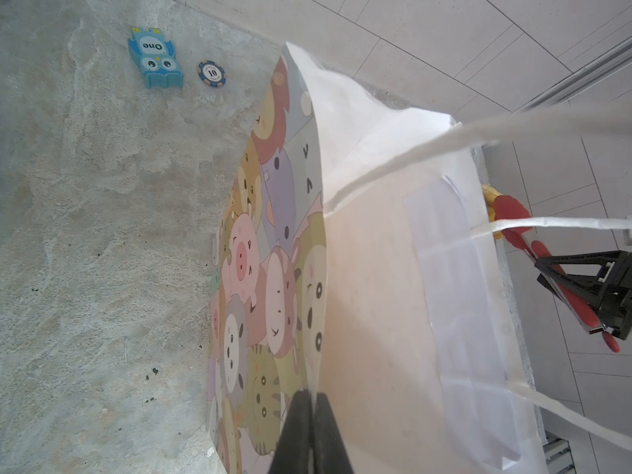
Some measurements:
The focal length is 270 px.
Operator: I want to know how far the poker chip located at column 211, row 74 is from the camera. Answer in a sentence.
Robot: The depth of the poker chip located at column 211, row 74 is 39.7 cm.
Operator: The blue owl box located at column 154, row 57 is how far from the camera? Answer in a sentence.
Robot: The estimated depth of the blue owl box located at column 154, row 57 from the camera is 34.4 cm.
Operator: Which of the point at column 473, row 112 and the point at column 135, row 320 is at the greater distance from the camera? Answer in a sentence.
Robot: Measured from the camera, the farther of the point at column 473, row 112 and the point at column 135, row 320 is the point at column 473, row 112.
Operator: Work out how far the point at column 224, row 106 is from the camera's viewpoint. Answer in a sentence.
Robot: The distance from the camera to the point at column 224, row 106 is 39.5 cm.
Operator: Could you estimate how far the point at column 100, row 173 is from the camera? Answer in a sentence.
Robot: Seen from the camera, the point at column 100, row 173 lies at a depth of 29.5 cm.
Operator: The point at column 199, row 55 is less than 76 cm from camera, true?
Robot: yes
